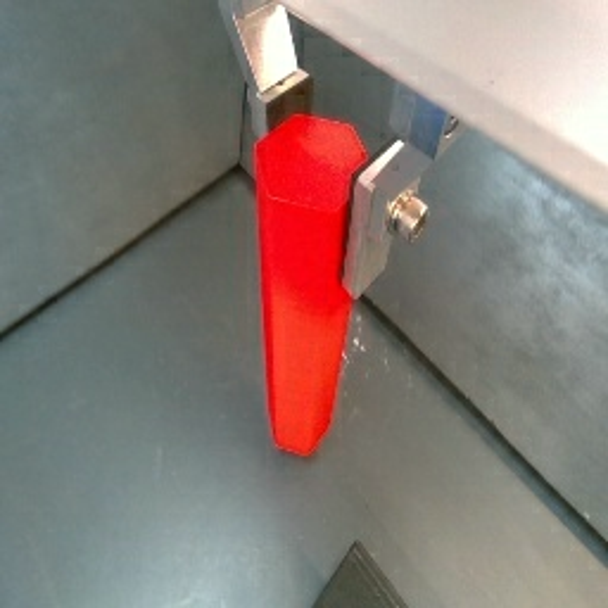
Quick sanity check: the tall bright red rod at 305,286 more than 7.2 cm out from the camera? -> yes
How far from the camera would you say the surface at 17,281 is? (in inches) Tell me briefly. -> The surface at 17,281 has a depth from the camera of 10.7 in.
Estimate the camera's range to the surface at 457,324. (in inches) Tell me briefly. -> The camera sees the surface at 457,324 at a depth of 10.5 in.
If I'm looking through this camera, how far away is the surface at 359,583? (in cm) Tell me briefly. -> The surface at 359,583 sits 19.0 cm from the camera.
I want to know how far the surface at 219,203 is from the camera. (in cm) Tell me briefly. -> From the lens, the surface at 219,203 is about 35.2 cm away.
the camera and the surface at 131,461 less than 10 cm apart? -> no
